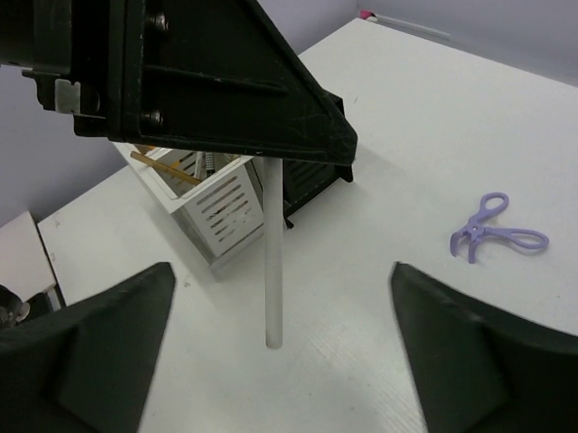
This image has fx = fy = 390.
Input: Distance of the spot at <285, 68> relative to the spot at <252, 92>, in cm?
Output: 1.3 cm
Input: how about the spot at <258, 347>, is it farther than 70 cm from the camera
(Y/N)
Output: N
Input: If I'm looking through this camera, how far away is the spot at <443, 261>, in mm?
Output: 403 mm
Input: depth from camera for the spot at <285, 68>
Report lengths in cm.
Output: 12.5 cm
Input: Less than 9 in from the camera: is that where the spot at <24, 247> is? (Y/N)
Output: N
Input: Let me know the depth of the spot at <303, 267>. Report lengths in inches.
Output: 17.2 in
